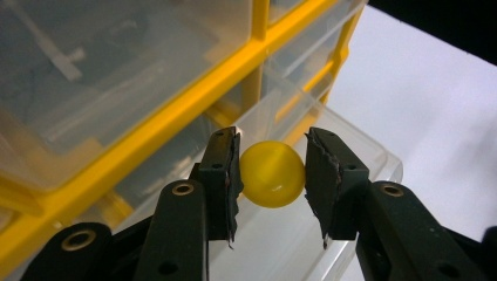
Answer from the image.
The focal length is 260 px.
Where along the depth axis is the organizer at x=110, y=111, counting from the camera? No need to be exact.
0.09 m.

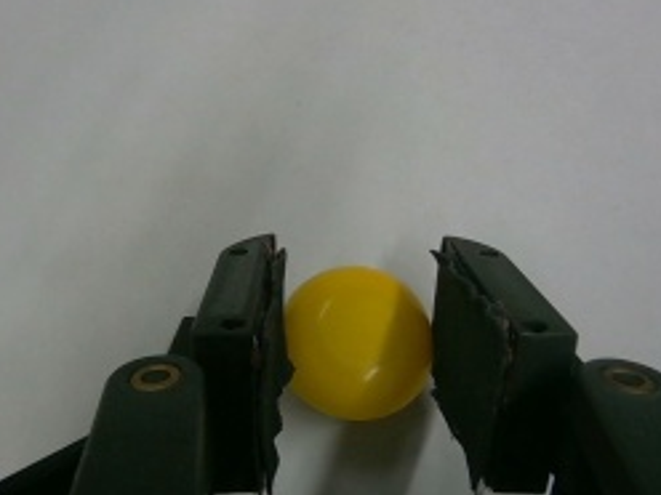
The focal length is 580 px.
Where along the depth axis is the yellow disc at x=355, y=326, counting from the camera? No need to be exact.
0.09 m.

